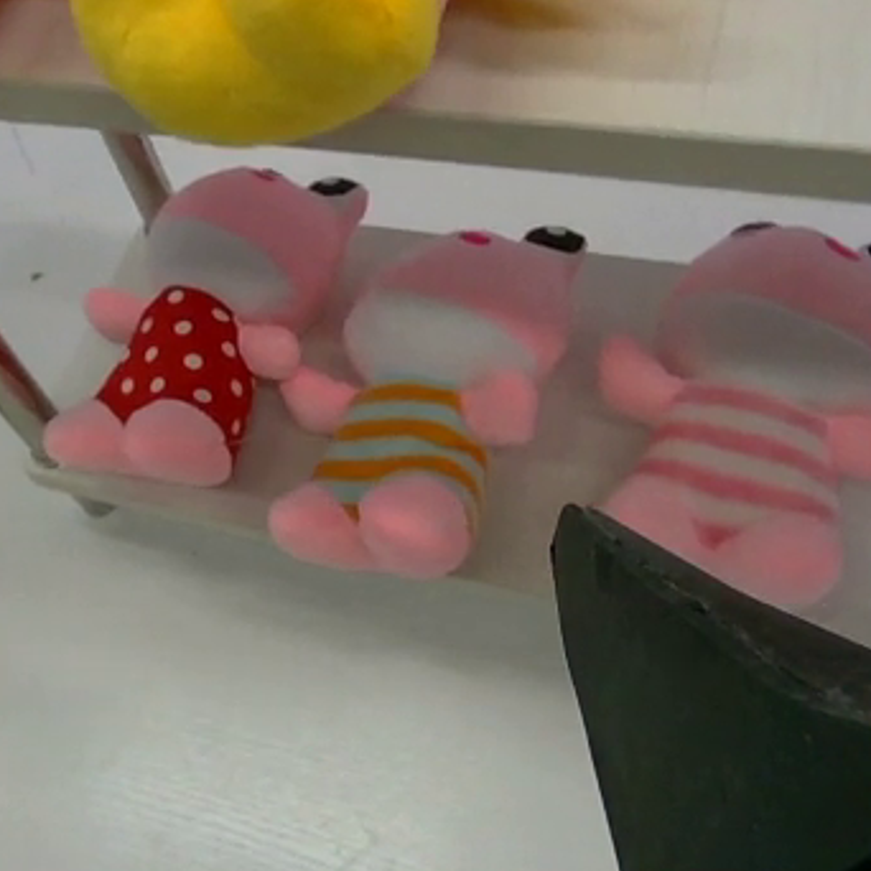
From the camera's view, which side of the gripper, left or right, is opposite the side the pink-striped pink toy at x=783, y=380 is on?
left
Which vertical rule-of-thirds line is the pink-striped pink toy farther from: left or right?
left
